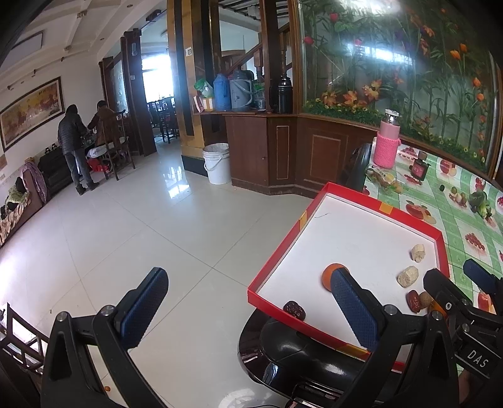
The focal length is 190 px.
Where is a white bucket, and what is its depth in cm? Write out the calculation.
Pixel: (217, 163)
Edges: (215, 143), (219, 185)
Span in the image = √((219 − 215)² + (185 − 143)²) = 42 px
True span ≈ 44.2 cm
Distance from the camera = focal length × true span ÷ span in the image = 190 × 44.2 ÷ 42 = 200.0 cm
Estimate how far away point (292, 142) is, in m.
1.490
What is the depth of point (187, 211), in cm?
162.5
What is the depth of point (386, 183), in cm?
36.4
